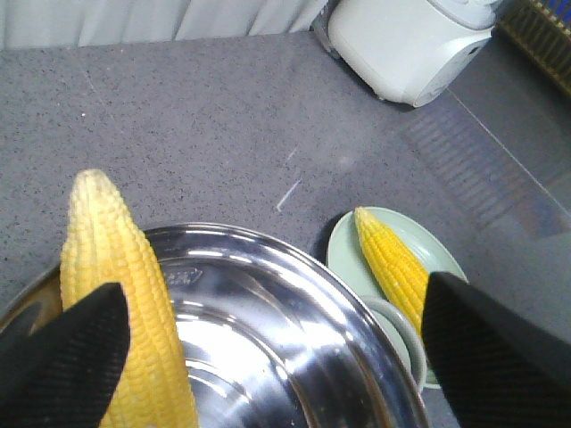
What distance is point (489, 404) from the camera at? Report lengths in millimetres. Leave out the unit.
91
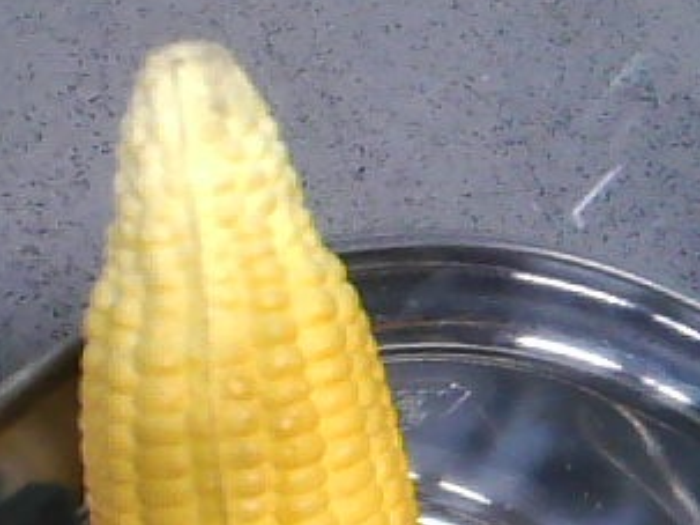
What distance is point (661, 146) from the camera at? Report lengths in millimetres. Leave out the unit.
465
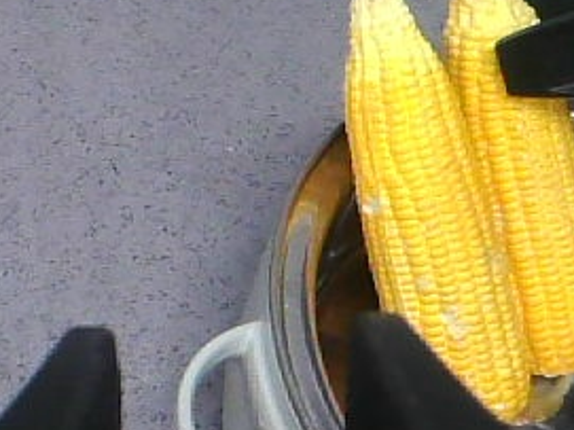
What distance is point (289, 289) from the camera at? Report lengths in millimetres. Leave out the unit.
373
